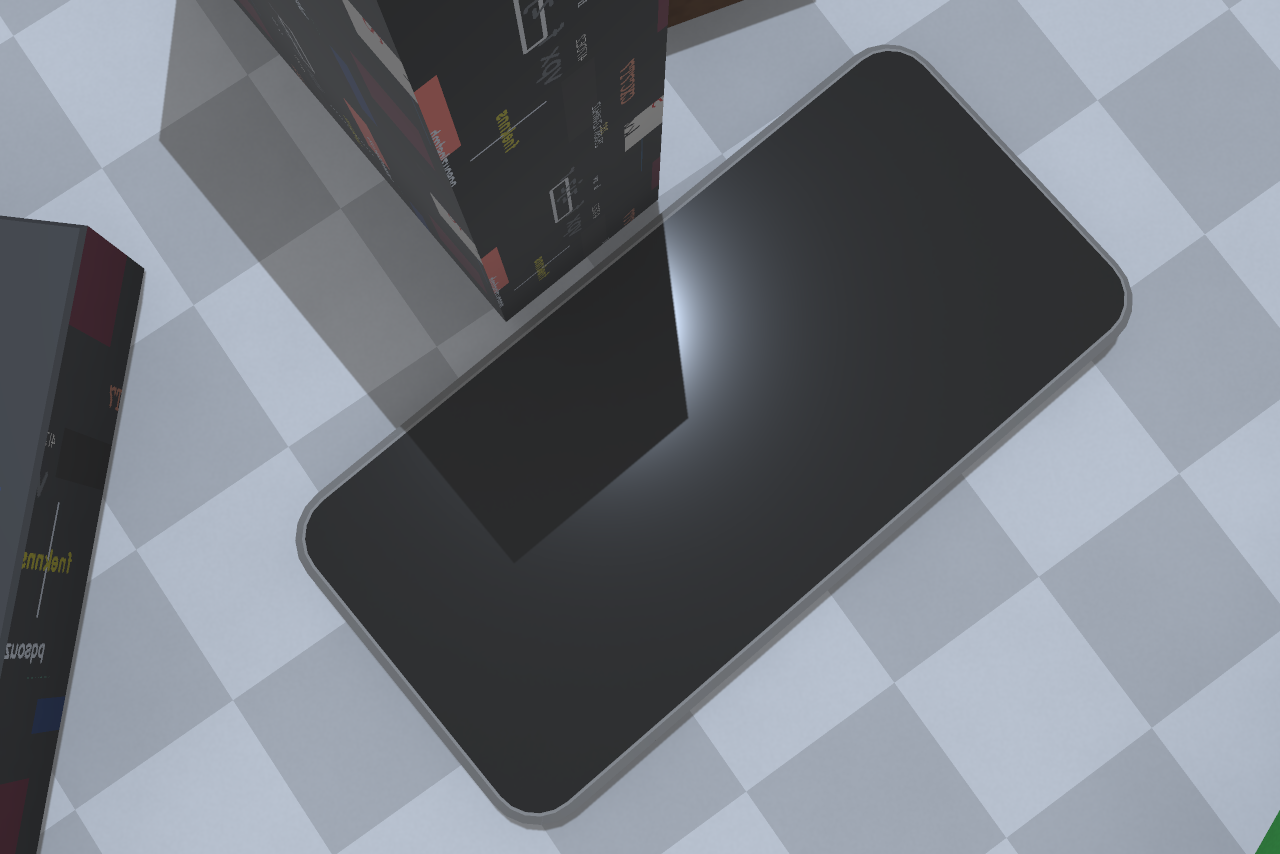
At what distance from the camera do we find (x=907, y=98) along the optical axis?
23.2cm

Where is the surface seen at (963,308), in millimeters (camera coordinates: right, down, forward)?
(56, -20, 226)

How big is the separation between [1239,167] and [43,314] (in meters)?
0.208

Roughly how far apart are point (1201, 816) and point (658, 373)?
0.118 metres

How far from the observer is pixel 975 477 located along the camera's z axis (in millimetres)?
230

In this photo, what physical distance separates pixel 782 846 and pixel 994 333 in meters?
0.094

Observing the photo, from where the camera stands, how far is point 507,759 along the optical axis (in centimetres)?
21.4

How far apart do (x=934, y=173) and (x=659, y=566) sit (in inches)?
3.31

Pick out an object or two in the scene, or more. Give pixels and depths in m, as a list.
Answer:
- phone [710,430]: 0.222 m

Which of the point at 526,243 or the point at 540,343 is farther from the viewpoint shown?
the point at 540,343

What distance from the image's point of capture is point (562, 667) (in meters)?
0.216

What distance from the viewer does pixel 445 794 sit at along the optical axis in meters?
0.221

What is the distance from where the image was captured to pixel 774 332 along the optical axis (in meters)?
0.225

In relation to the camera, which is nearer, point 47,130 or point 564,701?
point 564,701

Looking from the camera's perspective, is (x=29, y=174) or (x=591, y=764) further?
(x=29, y=174)

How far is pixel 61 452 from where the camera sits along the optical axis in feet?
0.689

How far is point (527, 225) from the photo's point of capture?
19.7 cm

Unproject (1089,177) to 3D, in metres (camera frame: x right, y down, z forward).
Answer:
(0.082, -0.045, 0.239)
